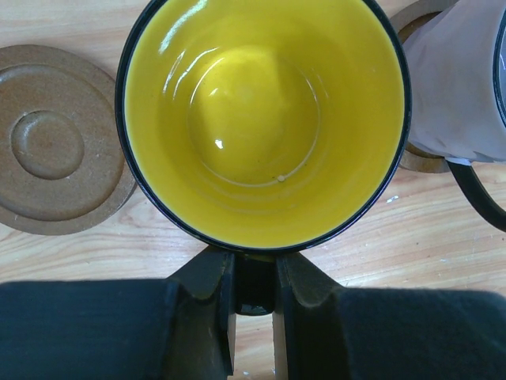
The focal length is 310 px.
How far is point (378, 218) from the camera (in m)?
0.221
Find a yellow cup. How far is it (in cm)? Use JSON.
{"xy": [264, 110], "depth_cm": 13.0}
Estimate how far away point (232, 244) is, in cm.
10.0
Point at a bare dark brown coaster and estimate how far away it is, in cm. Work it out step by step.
Position in the image: (66, 176)
Edge pixels: (67, 52), (67, 233)
Apparent size = 233 - 52 = 181 px
Physical size ≈ 10.6 cm
Depth = focal length × physical size / apparent size = 310 × 10.6 / 181 = 18.2 cm
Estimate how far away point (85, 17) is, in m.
0.178
